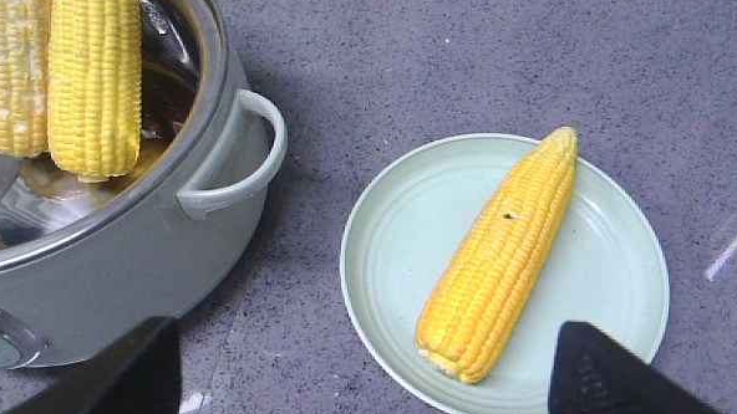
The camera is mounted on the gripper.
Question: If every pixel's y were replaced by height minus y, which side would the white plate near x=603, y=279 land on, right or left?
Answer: Right

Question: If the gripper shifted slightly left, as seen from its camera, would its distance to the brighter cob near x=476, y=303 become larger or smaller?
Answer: Larger

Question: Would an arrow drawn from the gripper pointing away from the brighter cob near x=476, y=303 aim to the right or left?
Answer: Left

